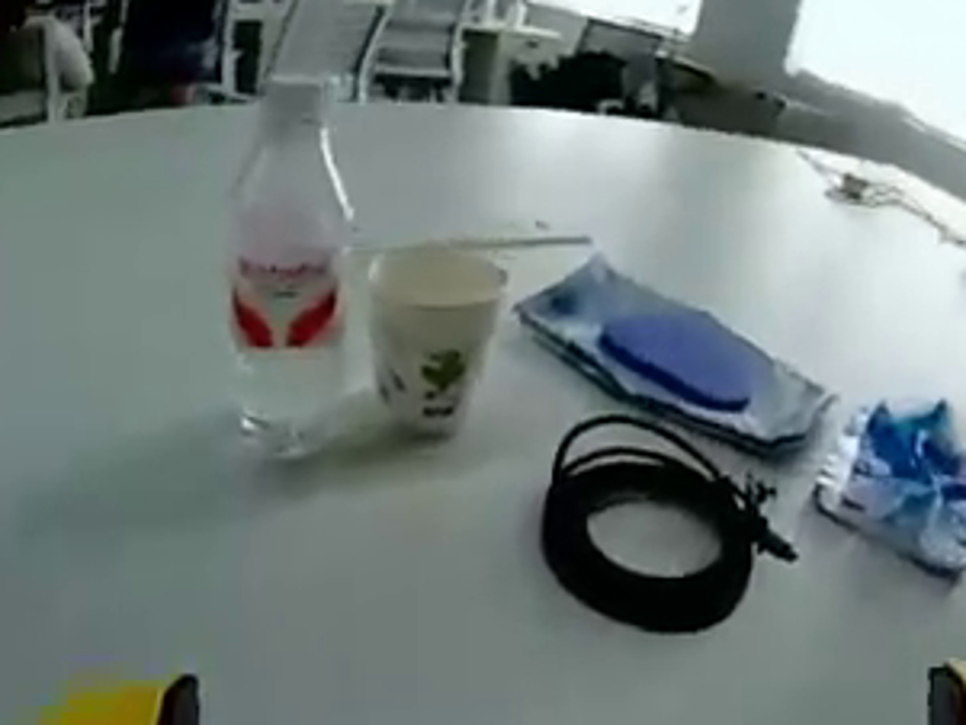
Which way would a fan aimed from the blue-white packet at (903, 482) at the paper cup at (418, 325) push the air, right or left as seen by the camera? Left.
If this photo were printed on thin paper and held up to a light, would the blue-white packet at (903, 482) look to the right or left of the paper cup when seen from the front? Right.
Which of the paper cup or the blue-white packet at (903, 482) survives longer if the picture is cropped upward from its bottom? The paper cup.
